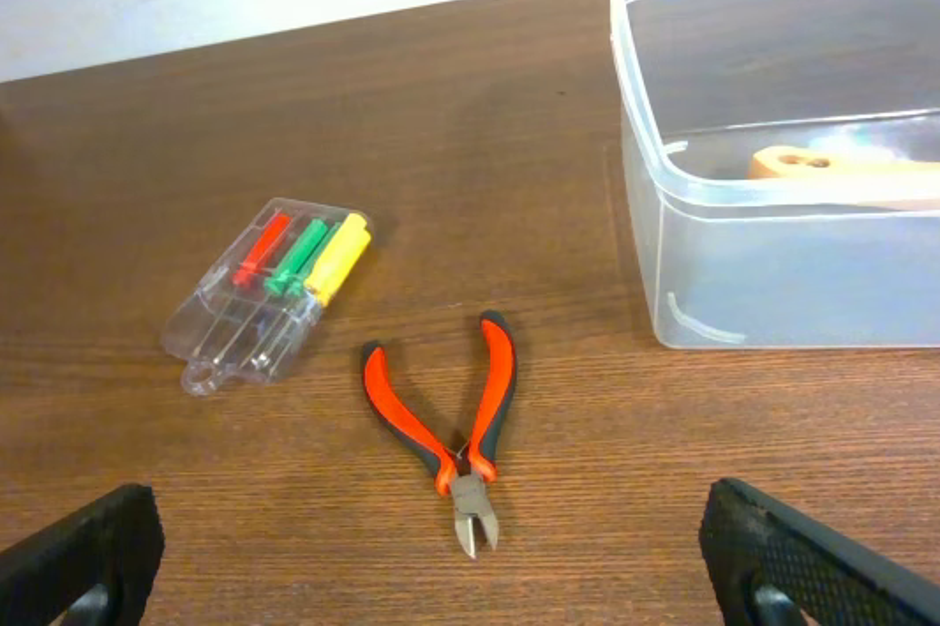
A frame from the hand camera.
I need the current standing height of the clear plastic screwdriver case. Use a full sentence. The clear plastic screwdriver case rises 0.02 metres from the tabletop.
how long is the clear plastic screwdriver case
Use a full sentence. The span of the clear plastic screwdriver case along its longest direction is 0.13 metres.
